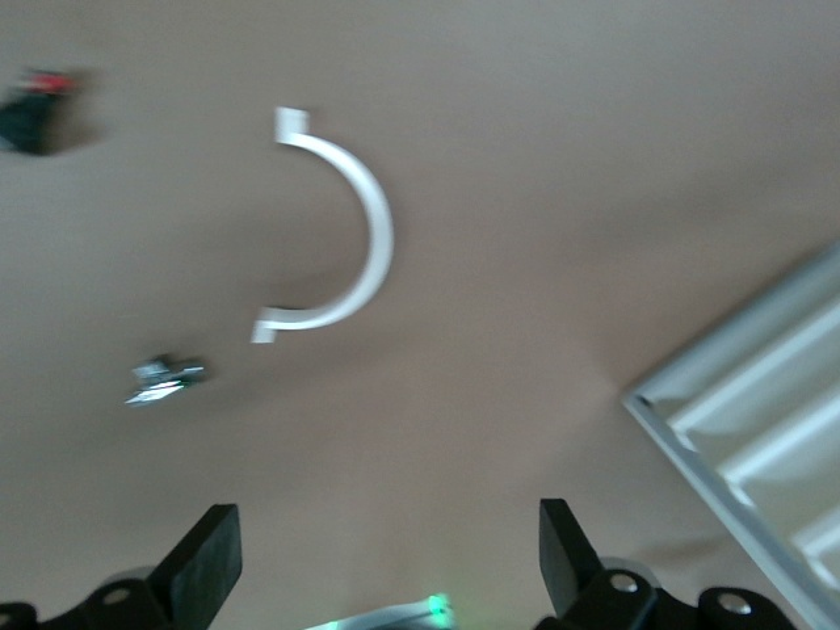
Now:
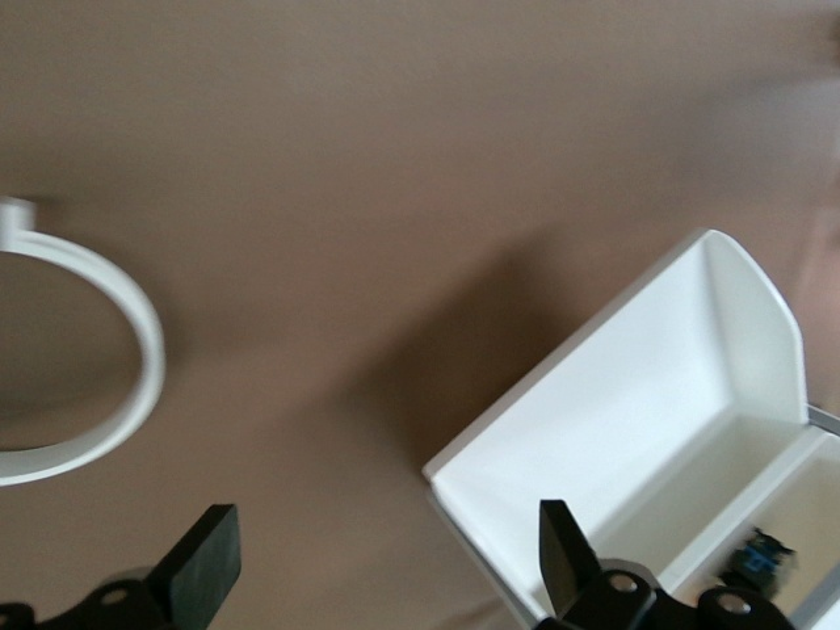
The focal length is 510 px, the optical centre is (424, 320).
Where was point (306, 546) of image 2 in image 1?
[505, 433]
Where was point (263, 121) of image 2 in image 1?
[466, 25]
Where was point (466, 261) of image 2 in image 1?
[663, 150]
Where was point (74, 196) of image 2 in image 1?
[330, 104]
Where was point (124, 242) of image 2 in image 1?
[363, 139]
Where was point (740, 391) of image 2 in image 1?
out of view
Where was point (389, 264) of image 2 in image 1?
[581, 154]
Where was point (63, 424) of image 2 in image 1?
[322, 290]
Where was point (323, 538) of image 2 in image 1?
[521, 429]
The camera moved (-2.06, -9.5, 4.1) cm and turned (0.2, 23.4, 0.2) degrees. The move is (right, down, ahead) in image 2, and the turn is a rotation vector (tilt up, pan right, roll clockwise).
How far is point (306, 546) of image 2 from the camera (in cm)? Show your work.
Match in image 1: (505, 433)
Lens distortion: small
Corrected for the turn = (505, 433) rotated by (-0.2, -23.4, -0.2) degrees = (294, 437)
Parallax in y = 437 − 546 = -109 px
Pixels from centre = 437 − 320 = 117 px
Depth = (focal length × move down − pixels from centre × move ahead) ÷ parallax = (510 × (-9.5) − 117 × 4.1) ÷ (-109) = (-4845 − 479.7) ÷ (-109) = -5324.7 ÷ (-109) = 48.9 cm
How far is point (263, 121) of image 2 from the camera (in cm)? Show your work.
Match in image 1: (466, 25)
Lens distortion: small
Corrected for the turn = (466, 25) rotated by (-0.2, -23.4, -0.2) degrees = (250, 12)
Parallax in y = 12 − 121 = -109 px
Pixels from centre = 12 − 320 = -308 px
Depth = (focal length × move down − pixels from centre × move ahead) ÷ parallax = (510 × (-9.5) − (-308) × 4.1) ÷ (-109) = (-4845 − (-1262.8)) ÷ (-109) = -3582.2 ÷ (-109) = 32.9 cm
